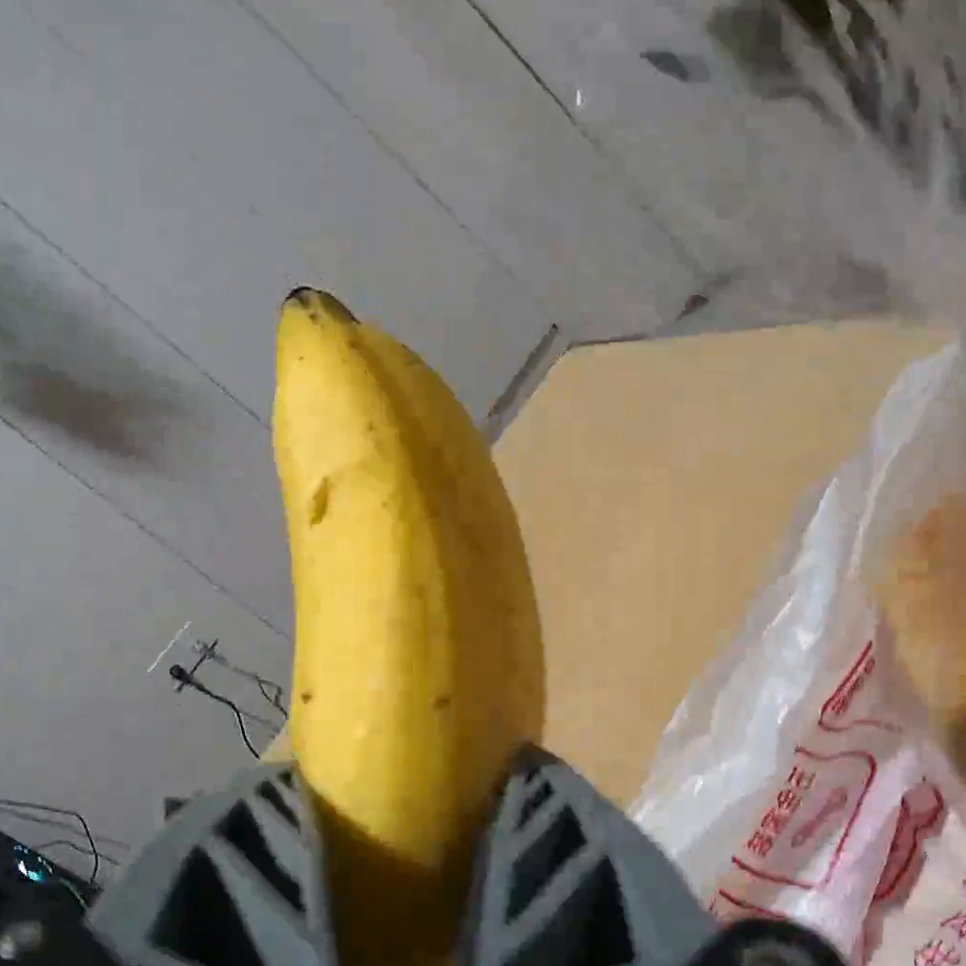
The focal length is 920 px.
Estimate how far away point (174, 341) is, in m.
2.321
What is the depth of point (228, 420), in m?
2.399
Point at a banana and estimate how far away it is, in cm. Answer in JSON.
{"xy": [416, 608], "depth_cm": 11.3}
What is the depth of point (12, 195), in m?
2.130
